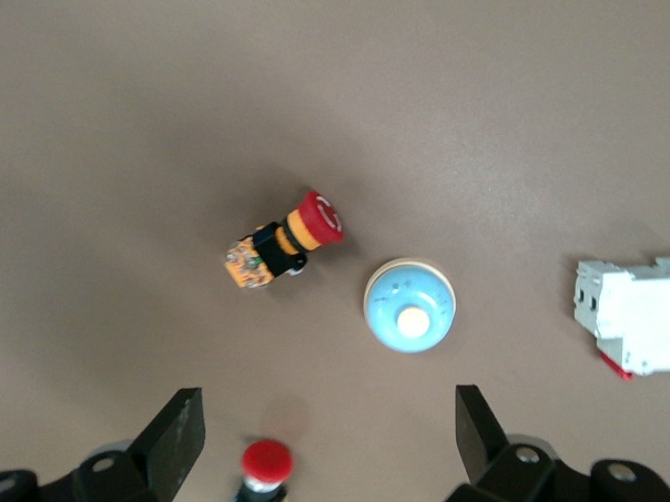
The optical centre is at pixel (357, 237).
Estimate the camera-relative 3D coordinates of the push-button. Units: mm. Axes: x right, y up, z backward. -48, -5, -281
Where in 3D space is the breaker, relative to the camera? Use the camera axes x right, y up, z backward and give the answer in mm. 181, -57, -269
